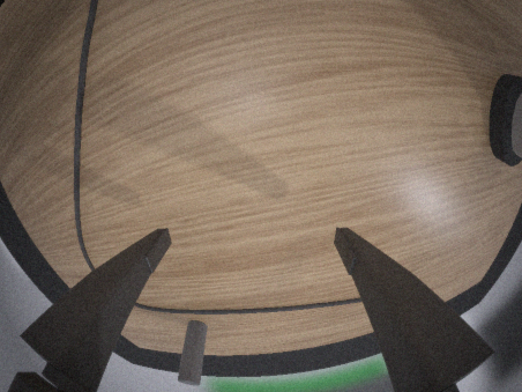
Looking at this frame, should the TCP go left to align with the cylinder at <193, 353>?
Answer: yes
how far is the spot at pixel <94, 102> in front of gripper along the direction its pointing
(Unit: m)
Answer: 0.010 meters
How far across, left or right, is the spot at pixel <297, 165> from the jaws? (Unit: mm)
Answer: right by 27 millimeters
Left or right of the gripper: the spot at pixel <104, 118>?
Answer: left
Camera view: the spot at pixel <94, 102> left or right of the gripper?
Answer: left
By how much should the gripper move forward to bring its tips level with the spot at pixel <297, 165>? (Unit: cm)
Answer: 2.0 centimeters
